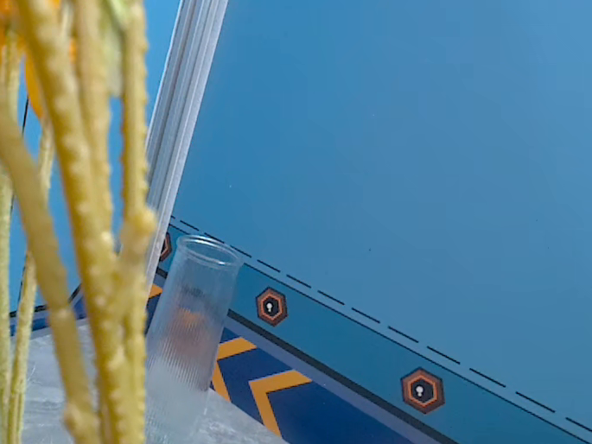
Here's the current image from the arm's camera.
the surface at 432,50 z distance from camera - 681 mm
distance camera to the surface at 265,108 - 767 mm
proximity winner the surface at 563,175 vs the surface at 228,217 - The surface at 563,175
